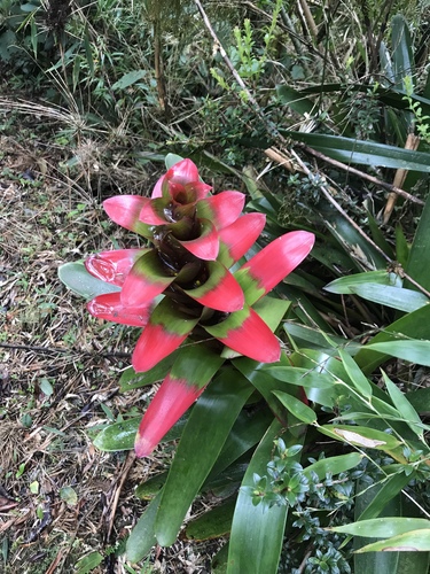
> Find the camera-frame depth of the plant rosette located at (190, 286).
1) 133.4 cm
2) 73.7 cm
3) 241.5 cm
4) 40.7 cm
2
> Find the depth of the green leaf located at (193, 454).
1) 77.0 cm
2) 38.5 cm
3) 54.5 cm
1
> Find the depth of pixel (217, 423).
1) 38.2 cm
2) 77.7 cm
2
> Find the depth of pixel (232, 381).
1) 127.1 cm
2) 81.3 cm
2
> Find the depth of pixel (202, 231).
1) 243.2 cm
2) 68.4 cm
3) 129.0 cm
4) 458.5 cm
2
